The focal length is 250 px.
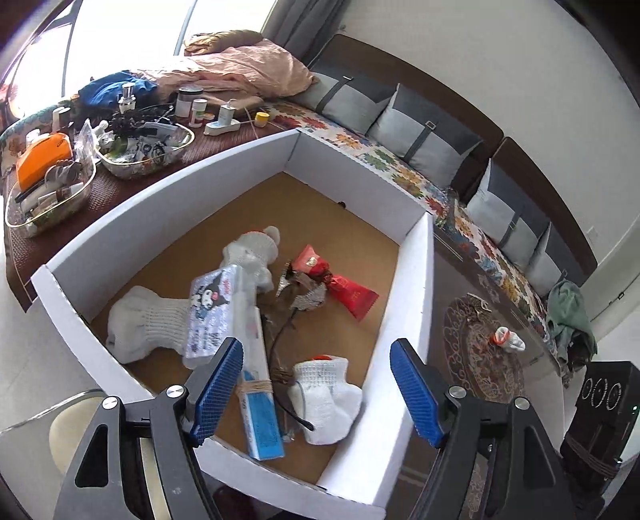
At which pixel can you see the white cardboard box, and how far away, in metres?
(352,192), 0.461 metres

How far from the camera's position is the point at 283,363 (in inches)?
10.02

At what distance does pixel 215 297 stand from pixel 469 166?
1573 mm

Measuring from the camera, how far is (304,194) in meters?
0.46

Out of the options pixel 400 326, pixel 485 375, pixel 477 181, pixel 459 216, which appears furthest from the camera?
pixel 477 181

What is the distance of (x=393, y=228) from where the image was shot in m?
0.47

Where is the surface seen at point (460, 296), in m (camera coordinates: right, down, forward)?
(0.340, 0.041, 0.496)

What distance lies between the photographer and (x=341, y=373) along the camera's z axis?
0.24 metres

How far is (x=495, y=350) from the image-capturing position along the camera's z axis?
0.44 metres

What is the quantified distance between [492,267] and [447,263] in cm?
58.6

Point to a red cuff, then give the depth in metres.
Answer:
[326,400], 0.206 metres

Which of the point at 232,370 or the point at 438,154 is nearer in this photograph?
the point at 232,370

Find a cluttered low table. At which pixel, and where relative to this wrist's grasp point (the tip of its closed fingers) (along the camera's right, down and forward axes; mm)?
(212, 141), offset (-297, -437, 472)

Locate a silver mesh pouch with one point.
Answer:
(308, 296)

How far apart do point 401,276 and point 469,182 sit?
51.21 inches

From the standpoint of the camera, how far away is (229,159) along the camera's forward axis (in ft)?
0.93

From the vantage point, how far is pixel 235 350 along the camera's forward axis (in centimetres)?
10.7

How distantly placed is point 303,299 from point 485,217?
136.0 centimetres

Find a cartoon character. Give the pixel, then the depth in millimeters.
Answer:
(211, 315), 192 millimeters

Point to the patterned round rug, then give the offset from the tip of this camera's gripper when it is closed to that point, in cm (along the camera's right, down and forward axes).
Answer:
(480, 352), offset (34.8, 12.0, 28.1)

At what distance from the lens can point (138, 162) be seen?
0.36 metres

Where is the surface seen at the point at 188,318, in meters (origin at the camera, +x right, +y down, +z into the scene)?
(-0.111, 0.035, 0.198)

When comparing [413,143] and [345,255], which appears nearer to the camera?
[345,255]
